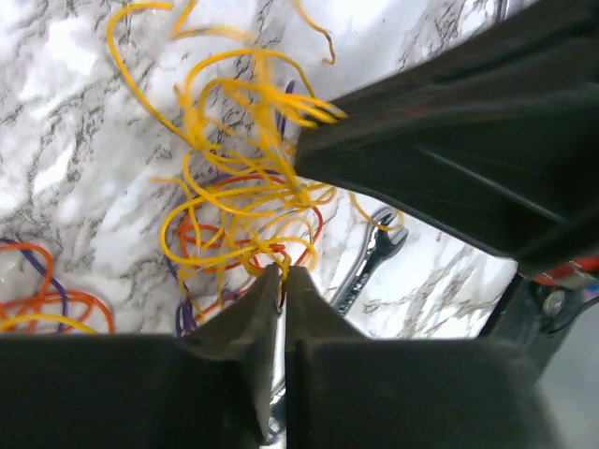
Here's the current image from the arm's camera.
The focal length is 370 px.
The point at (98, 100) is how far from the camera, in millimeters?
That's 134mm.

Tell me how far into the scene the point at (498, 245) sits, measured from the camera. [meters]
Somewhere near 0.118m.

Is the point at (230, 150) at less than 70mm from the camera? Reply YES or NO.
NO.

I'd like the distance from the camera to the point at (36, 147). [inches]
5.0in or so.

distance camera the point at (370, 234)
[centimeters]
It's 21.5cm away.

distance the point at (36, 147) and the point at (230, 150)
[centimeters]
Close to 7.2cm.

